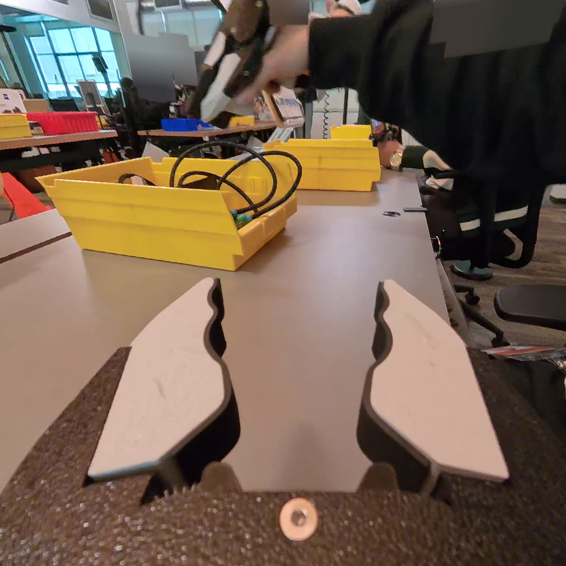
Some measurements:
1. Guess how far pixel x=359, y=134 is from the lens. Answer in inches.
Depth: 54.5in.
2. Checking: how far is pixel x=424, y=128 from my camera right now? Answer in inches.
13.8in from the camera.
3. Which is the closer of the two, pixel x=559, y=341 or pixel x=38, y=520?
Pixel x=38, y=520, I think.
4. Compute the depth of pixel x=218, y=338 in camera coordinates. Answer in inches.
I'd say 4.1in.
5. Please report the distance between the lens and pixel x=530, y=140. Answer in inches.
Roughly 11.8in.
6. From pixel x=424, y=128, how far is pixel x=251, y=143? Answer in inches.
That's roughly 162.7in.
